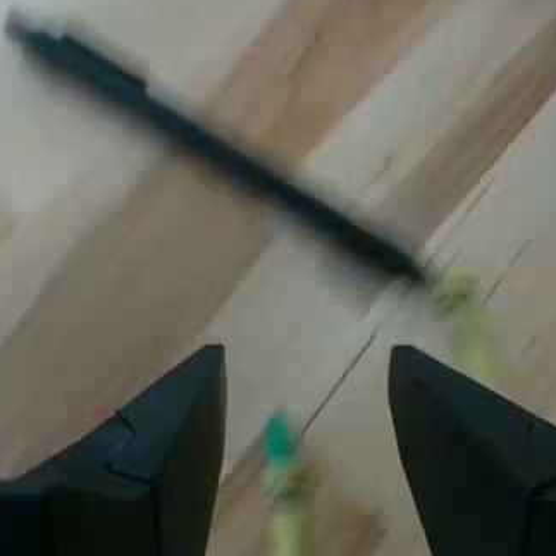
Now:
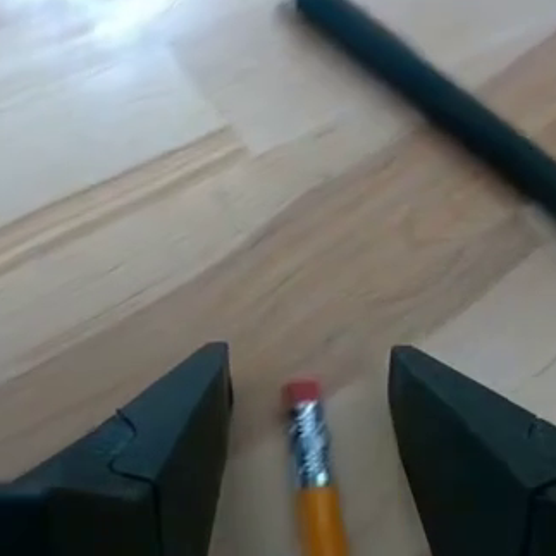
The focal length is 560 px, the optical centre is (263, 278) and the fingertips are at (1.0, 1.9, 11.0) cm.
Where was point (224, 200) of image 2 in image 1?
[11, 266]
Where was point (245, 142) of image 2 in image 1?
[15, 206]
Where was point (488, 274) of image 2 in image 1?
[232, 277]
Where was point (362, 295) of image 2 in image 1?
[140, 314]
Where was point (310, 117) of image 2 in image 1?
[70, 161]
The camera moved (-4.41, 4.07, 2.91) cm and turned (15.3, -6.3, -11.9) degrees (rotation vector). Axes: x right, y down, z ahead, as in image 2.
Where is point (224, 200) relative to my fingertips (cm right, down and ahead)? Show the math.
Match in image 1: (11, 266)
Lens distortion: small
Corrected for the turn = (11, 266) rotated by (-15.3, 6.3, 11.9) degrees = (70, 370)
Shift in y = 370 - 200 = 170 px
Pixels from centre = 370 - 278 = 92 px
Depth = (focal length * move down - pixels from centre * move ahead) / shift = (560 * 4.07 - 92 * 2.91) / 170 = (2279.2 - 267.72) / 170 = 2011.48 / 170 = 11.8 cm
Right of the camera = (x - centre x) * depth / focal length = (224 - 263) * 11.8 / 560 = -0.8 cm
Down from the camera = (y - centre y) * depth / focal length = (200 - 278) * 11.8 / 560 = -1.6 cm
From the fingertips = (right, down, depth) - fingertips = (-0.8, -1.6, 11.8) - (1.0, 1.9, 11.0) = (-1.8, -3.5, 0.8) cm
Between the fingers? no
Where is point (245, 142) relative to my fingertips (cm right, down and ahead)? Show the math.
Match in image 1: (15, 206)
Lens distortion: small
Corrected for the turn = (15, 206) rotated by (-15.3, 6.3, 11.9) degrees = (91, 314)
Shift in y = 314 - 142 = 172 px
Pixels from centre = 314 - 278 = 36 px
Depth = (focal length * move down - pixels from centre * move ahead) / shift = (560 * 4.07 - 36 * 2.91) / 172 = (2279.2 - 104.76) / 172 = 2174.44 / 172 = 12.6 cm
Right of the camera = (x - centre x) * depth / focal length = (245 - 263) * 12.6 / 560 = -0.4 cm
Down from the camera = (y - centre y) * depth / focal length = (142 - 278) * 12.6 / 560 = -3.1 cm
From the fingertips = (right, down, depth) - fingertips = (-0.4, -3.1, 12.6) - (1.0, 1.9, 11.0) = (-1.4, -5.0, 1.6) cm
Between the fingers? no
